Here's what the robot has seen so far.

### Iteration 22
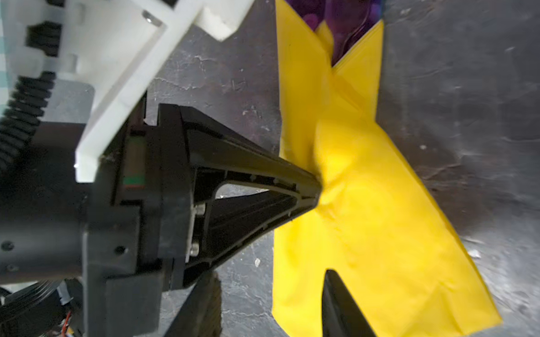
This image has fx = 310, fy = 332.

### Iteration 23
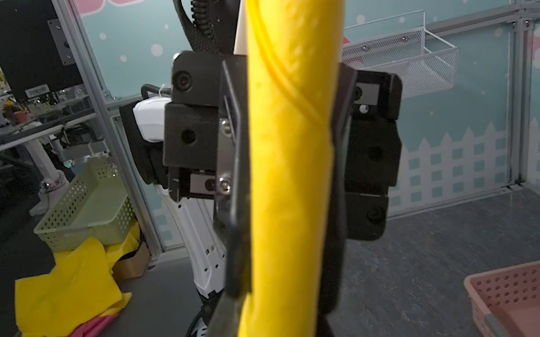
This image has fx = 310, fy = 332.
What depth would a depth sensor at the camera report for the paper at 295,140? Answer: 5 centimetres
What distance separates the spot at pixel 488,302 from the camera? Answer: 55 centimetres
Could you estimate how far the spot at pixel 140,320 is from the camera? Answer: 72 centimetres
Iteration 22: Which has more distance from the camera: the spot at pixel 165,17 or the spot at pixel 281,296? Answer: the spot at pixel 281,296
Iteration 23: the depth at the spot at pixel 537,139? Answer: 76 centimetres
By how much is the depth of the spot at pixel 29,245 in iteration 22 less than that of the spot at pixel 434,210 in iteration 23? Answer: 69 centimetres
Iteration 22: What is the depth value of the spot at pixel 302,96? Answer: 16 centimetres
